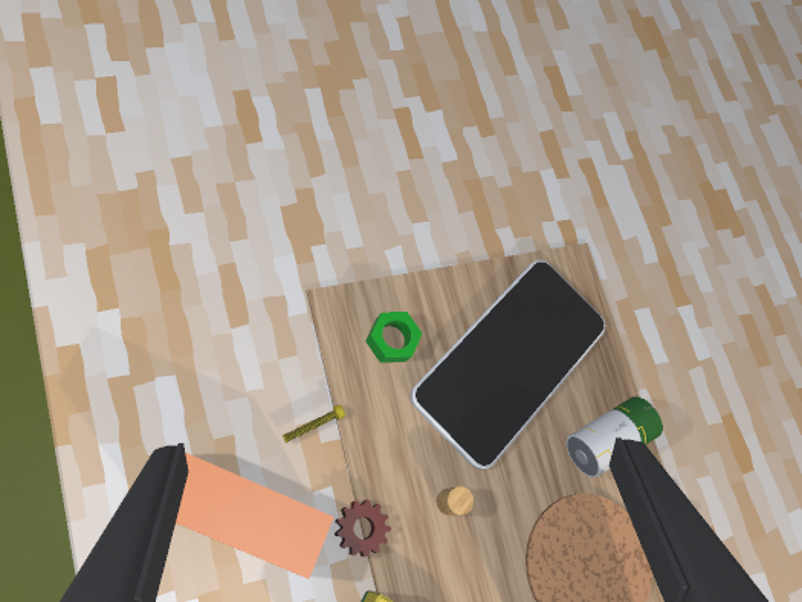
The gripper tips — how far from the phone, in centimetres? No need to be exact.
38 cm
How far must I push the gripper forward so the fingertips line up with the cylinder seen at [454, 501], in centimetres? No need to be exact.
21 cm
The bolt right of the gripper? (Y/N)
N
